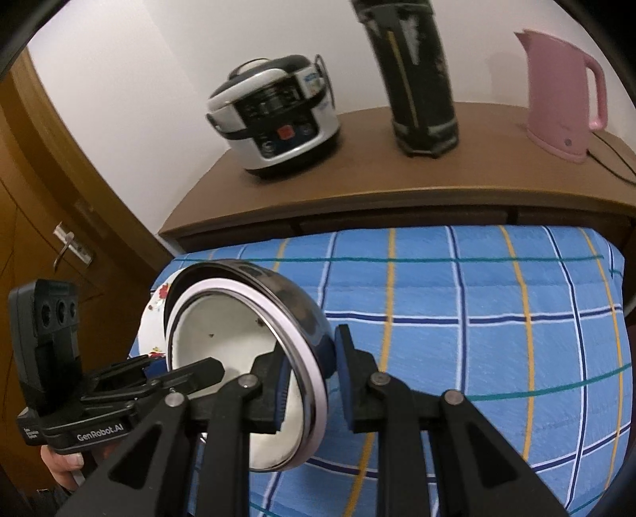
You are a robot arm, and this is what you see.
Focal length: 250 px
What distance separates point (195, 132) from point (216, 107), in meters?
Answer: 0.380 meters.
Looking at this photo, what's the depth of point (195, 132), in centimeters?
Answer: 59.6 centimeters.
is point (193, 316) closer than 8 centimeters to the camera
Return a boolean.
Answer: False
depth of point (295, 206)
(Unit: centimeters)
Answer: 35.8 centimeters.
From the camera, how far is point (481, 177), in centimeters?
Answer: 25.1 centimeters.
